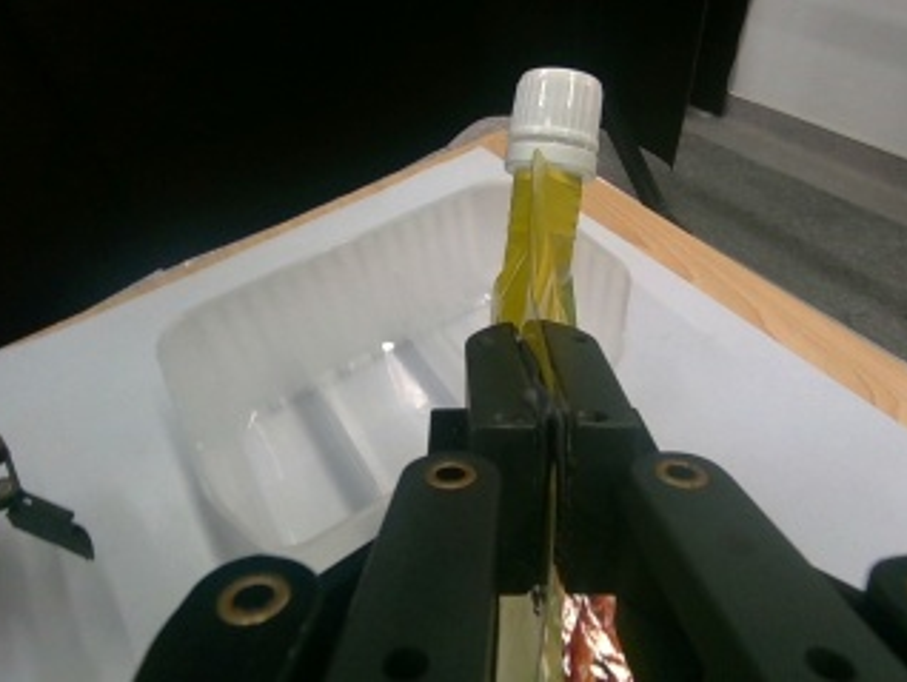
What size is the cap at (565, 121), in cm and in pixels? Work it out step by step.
Actual size ≈ 1.9 cm
Endpoints: (512, 117), (597, 124)
Size in the image = sqrt((597 - 512)^2 + (124 - 117)^2) = 85 px
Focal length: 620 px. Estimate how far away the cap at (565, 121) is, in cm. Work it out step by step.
Distance from the camera = focal length * actual size / size in the image = 620 * 1.9 / 85 = 13.9 cm
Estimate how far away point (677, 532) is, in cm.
6.1
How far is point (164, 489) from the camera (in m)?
0.374
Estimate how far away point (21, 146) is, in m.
1.050
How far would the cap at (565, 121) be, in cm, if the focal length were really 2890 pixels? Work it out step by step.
Distance from the camera = focal length * actual size / size in the image = 2890 * 1.9 / 85 = 64.6 cm
